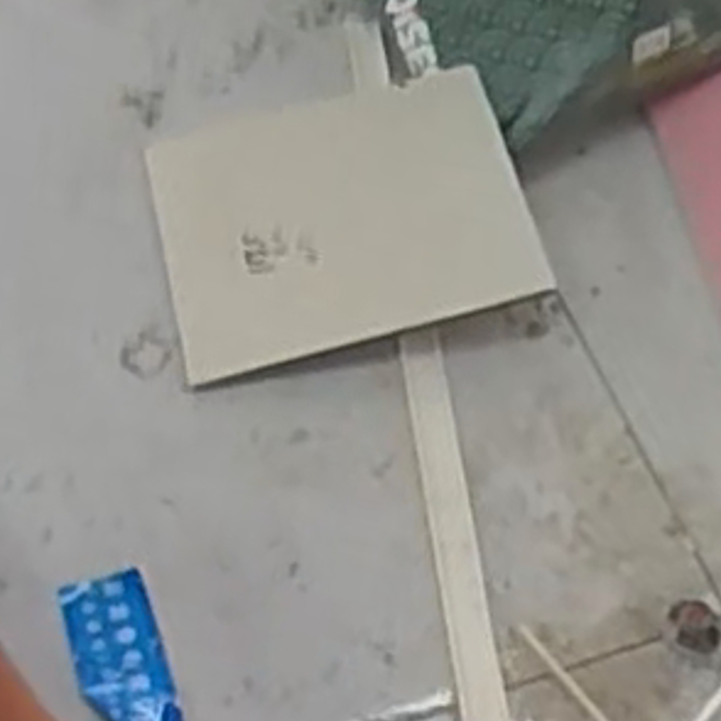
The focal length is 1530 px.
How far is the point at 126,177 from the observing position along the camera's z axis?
943 mm

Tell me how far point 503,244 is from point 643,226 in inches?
4.23

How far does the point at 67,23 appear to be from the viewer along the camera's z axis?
3.336 feet

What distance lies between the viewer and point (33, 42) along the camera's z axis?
100.2 centimetres

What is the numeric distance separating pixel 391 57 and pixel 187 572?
384 mm

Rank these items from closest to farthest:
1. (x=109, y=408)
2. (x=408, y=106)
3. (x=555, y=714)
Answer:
(x=555, y=714), (x=109, y=408), (x=408, y=106)

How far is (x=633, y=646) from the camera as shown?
31.63 inches

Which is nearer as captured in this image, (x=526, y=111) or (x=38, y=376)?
(x=38, y=376)

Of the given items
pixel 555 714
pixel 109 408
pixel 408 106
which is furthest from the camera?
pixel 408 106

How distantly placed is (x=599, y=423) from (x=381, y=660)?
19.2 cm

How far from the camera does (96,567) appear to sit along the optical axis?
0.801 meters

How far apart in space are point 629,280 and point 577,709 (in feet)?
0.914

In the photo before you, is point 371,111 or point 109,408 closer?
point 109,408

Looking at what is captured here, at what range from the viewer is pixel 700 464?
0.865m

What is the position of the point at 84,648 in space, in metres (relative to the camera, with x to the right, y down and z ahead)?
(-0.137, 0.142, 0.770)

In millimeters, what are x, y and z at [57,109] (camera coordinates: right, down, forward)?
(-195, -161, 971)

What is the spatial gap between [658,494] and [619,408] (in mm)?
58

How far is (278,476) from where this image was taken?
33.36 inches

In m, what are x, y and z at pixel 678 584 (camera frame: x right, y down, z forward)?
(0.167, 0.118, 0.822)

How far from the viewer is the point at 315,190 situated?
0.928 meters

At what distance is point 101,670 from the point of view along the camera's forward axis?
76.6 centimetres

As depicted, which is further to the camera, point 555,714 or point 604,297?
point 604,297

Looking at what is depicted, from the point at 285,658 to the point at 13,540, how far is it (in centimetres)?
15.4
